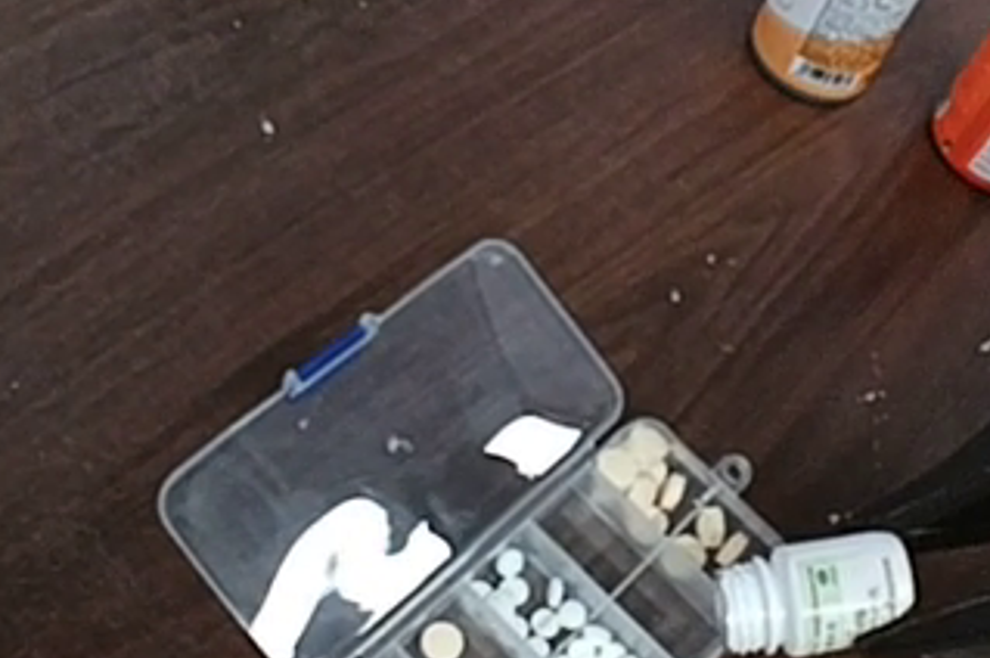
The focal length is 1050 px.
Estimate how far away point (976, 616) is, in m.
0.230
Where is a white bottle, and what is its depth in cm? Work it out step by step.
Location: (808, 600)
Opposite edges: (809, 544), (826, 652)
Span in the image = √((826 − 809)² + (652 − 544)²) = 109 px
Physical span ≈ 2.7 cm
Depth = focal length × physical span / span in the image = 1050 × 2.7 / 109 = 26.0 cm
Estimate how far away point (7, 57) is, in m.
0.342
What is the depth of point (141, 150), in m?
0.334
